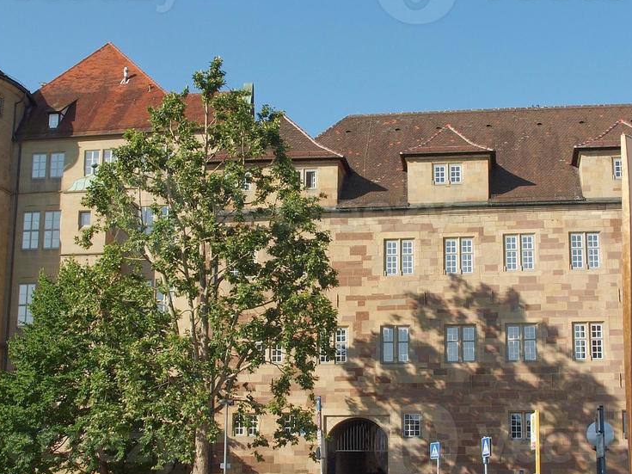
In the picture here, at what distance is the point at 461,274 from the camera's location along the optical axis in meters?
48.6

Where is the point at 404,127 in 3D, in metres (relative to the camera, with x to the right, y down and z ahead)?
(4.18, -5.15, 55.01)

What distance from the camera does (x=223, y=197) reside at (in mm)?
42380

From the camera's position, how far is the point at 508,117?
179ft

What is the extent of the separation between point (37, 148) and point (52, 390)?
1386cm

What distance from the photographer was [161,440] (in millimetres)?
40588

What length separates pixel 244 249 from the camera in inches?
1636

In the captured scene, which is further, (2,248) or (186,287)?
(2,248)

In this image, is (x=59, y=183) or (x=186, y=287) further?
(x=59, y=183)

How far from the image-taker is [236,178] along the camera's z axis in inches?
1665

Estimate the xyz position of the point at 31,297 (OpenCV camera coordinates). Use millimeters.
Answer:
(-12616, 2648, 52614)

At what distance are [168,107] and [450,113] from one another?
17265 mm

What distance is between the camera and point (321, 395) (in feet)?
157

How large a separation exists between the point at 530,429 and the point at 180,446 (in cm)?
1493

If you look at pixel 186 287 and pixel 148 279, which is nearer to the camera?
pixel 186 287

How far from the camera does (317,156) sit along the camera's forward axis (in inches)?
1949

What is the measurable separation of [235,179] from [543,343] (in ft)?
48.0

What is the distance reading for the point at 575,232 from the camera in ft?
158

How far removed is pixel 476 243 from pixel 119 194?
15.3m

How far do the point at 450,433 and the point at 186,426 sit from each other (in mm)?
12279

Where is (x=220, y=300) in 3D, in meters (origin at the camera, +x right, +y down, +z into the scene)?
(-3.37, 2.24, 41.74)
